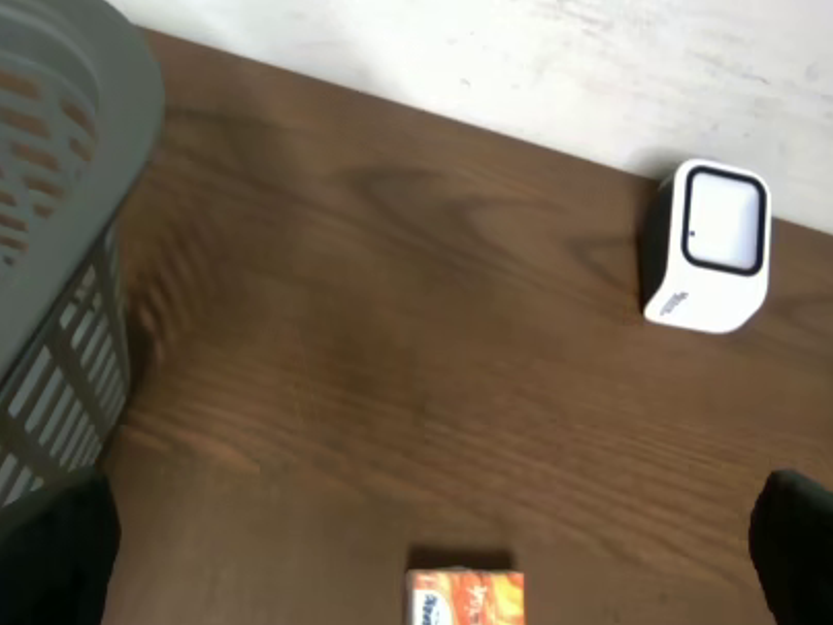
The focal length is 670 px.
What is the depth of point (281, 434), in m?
0.462
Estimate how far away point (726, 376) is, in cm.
55.8
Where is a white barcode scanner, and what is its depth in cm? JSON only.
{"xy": [706, 229], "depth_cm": 53.4}
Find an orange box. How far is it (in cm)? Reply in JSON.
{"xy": [469, 605], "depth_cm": 40.5}
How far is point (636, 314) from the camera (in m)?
0.569
